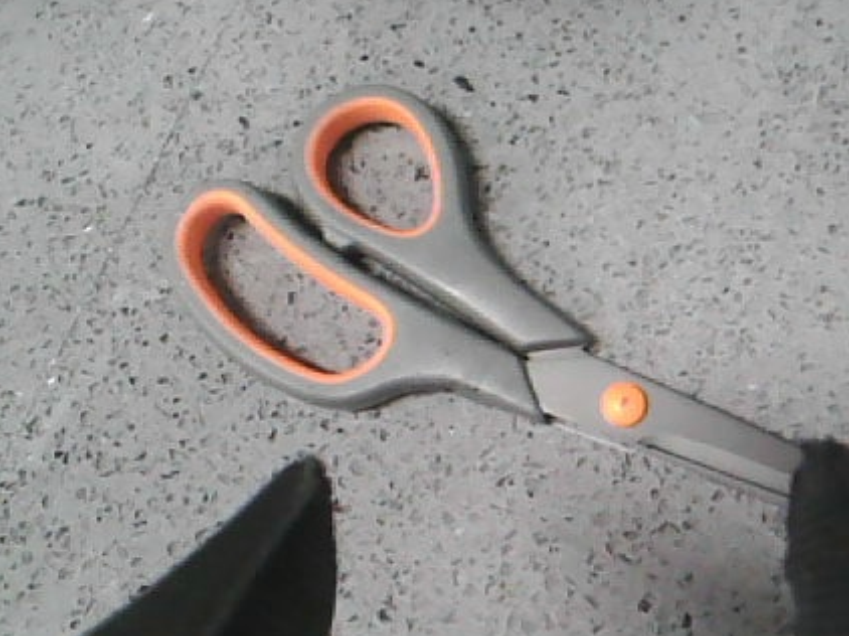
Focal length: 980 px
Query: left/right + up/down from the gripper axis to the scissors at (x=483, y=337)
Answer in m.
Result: Left by 0.019 meters, down by 0.026 meters
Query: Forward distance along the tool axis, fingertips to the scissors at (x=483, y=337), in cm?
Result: 10.8 centimeters
